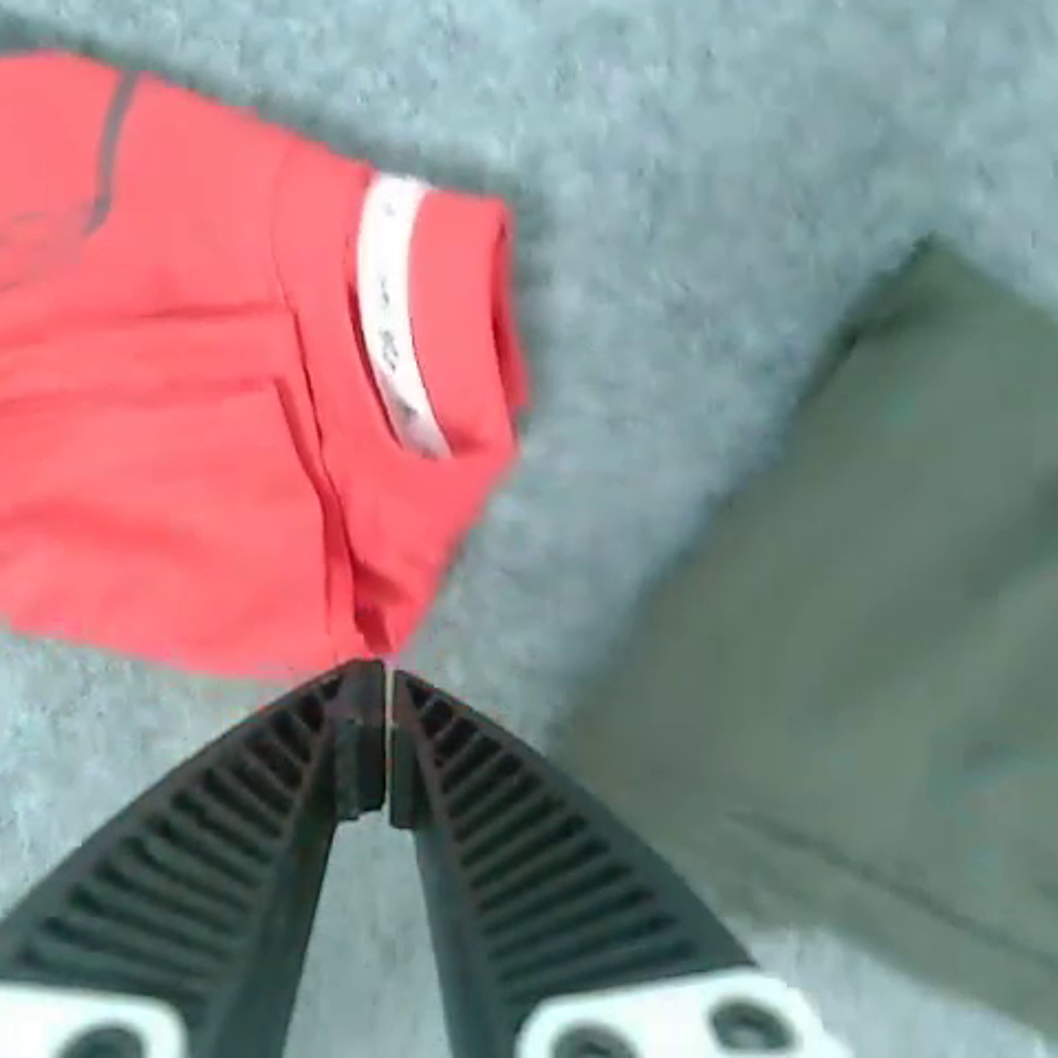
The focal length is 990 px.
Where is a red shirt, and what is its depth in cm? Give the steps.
Position in the image: (54, 395)
Endpoints: (67, 636), (145, 77)
Apparent span = √((145 - 67)² + (636 - 77)²) = 564 px
Actual span ≈ 12.8 cm
Depth = focal length · actual span / apparent span = 990 · 12.8 / 564 = 22.5 cm
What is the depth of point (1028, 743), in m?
0.25
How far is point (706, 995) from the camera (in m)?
0.08
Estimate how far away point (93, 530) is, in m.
0.23
